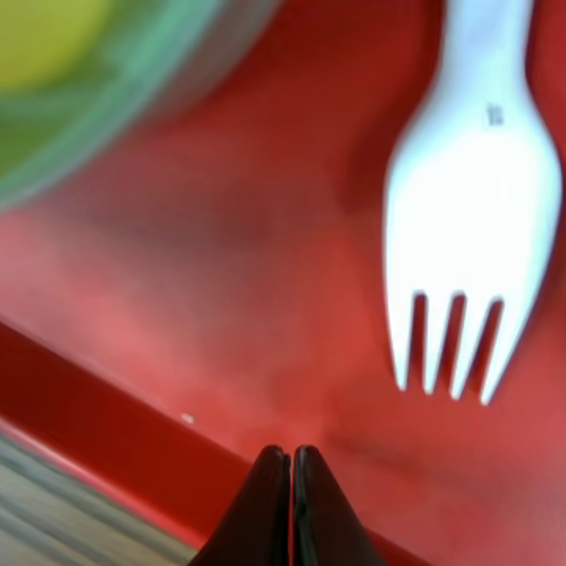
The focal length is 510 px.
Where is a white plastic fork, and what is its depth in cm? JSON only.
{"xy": [474, 194], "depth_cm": 8.5}
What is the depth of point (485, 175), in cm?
8.4
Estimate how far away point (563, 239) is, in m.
0.09
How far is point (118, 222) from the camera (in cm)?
10.6
